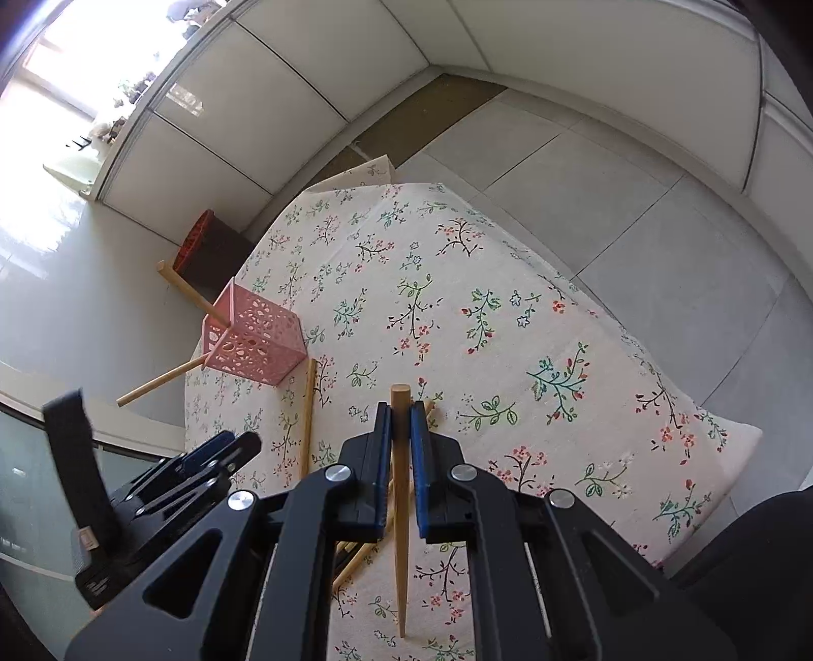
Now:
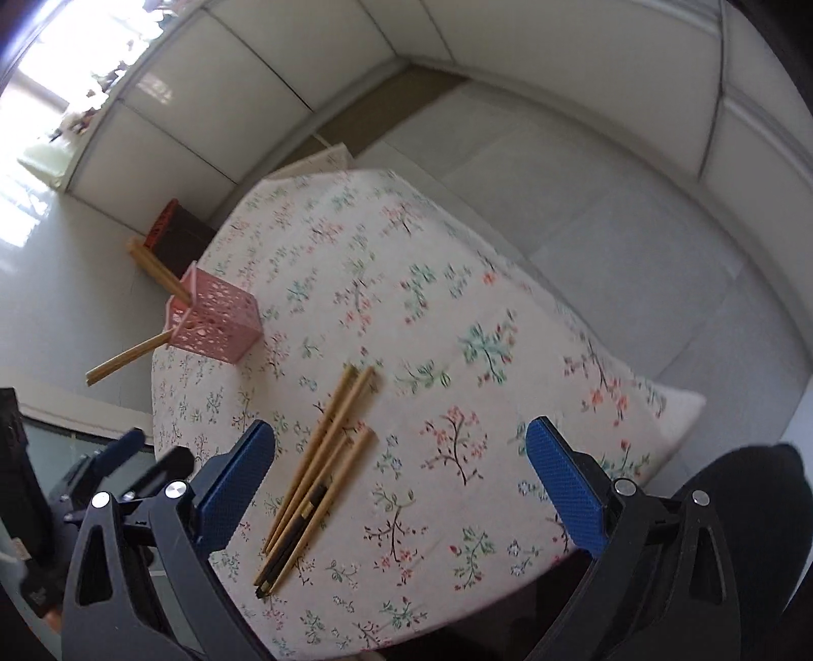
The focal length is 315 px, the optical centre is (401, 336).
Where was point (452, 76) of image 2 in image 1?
[490, 85]
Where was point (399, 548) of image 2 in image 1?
[452, 589]
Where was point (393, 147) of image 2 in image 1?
[434, 159]
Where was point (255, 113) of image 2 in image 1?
[290, 124]
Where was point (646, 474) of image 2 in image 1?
[706, 511]
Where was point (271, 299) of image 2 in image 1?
[315, 319]
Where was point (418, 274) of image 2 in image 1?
[481, 299]
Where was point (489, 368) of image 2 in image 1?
[559, 405]
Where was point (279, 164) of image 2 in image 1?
[316, 176]
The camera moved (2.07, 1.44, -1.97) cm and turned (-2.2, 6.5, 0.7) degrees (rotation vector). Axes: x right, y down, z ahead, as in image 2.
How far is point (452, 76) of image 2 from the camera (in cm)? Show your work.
Same point in image 1: (490, 85)
Lens distortion: too large to triangulate
Estimated depth: about 76.6 cm
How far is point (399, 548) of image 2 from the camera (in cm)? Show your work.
Same point in image 1: (452, 589)
Lens distortion: too large to triangulate
Estimated depth: about 20.5 cm
